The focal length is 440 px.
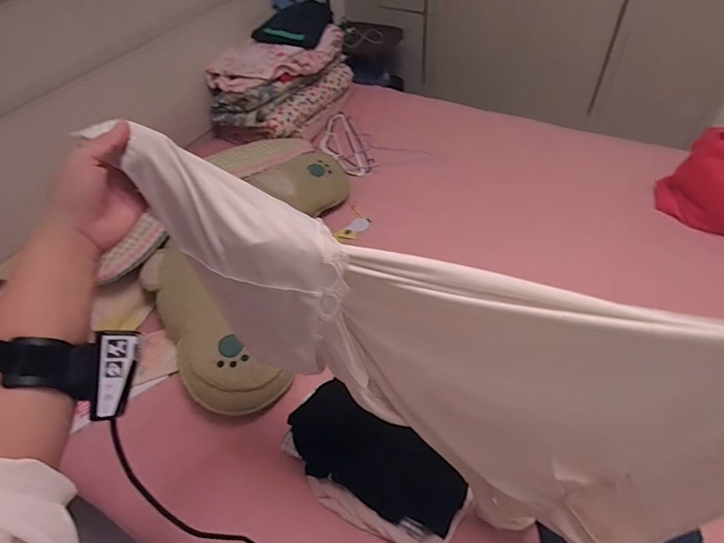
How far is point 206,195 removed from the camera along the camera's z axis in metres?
0.42

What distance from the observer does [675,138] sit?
185.5 centimetres

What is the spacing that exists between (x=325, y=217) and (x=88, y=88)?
83.4 centimetres

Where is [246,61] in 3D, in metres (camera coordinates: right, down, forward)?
(-0.424, -0.771, 1.621)

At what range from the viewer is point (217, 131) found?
66.31 inches

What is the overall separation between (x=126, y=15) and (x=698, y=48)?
201.3 cm

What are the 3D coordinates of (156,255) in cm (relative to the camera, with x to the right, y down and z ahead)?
(-54.5, -4.3, 117.7)

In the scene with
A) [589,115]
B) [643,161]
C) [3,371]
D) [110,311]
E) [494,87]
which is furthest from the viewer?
[494,87]

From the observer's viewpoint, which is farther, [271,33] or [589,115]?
[589,115]

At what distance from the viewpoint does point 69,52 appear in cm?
127.5

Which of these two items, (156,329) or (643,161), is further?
(643,161)

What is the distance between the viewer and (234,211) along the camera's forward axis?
0.42 m

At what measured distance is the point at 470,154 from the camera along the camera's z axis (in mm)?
1661

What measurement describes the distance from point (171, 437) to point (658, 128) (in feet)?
7.03

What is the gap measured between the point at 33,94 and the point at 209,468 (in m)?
1.09

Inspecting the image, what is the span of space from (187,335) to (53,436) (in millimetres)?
714

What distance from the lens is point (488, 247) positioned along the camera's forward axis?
1723mm

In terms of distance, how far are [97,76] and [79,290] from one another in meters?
1.34

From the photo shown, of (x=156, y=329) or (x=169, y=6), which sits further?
(x=169, y=6)

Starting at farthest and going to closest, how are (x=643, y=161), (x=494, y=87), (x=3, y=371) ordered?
(x=494, y=87) > (x=643, y=161) > (x=3, y=371)

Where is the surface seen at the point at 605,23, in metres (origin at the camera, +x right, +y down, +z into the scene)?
(1.011, -1.030, 1.839)

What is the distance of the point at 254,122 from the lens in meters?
1.57

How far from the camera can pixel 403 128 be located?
1.69 meters
